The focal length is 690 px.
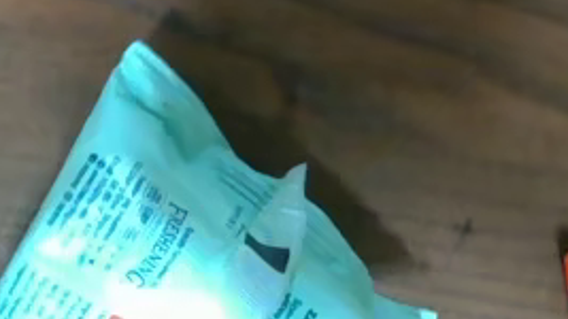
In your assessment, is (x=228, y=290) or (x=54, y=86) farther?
(x=54, y=86)

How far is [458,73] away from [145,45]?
0.223 ft

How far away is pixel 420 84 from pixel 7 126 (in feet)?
0.299

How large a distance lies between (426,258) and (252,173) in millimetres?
46

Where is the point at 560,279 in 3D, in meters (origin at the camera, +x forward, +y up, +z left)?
(0.160, -0.027, -0.061)

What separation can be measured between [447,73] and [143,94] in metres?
0.066

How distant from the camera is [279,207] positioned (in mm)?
131

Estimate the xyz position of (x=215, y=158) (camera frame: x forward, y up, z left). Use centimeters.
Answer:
(13.7, 0.0, 1.4)

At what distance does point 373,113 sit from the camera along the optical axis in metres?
0.154

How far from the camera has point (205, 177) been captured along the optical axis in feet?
0.436

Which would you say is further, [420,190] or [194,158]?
[420,190]

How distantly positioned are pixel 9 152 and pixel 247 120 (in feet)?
0.176

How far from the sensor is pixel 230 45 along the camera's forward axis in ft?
0.495

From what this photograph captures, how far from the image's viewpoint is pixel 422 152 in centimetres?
15.6

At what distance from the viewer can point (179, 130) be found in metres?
0.135

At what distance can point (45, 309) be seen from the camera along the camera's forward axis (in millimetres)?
129

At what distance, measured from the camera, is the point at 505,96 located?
15.6 cm

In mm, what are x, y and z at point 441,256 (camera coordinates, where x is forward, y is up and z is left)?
(158, -22, -34)

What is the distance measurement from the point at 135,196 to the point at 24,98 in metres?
0.040

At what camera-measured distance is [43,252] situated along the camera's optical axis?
0.421 feet

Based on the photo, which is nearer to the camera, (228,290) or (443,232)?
(228,290)
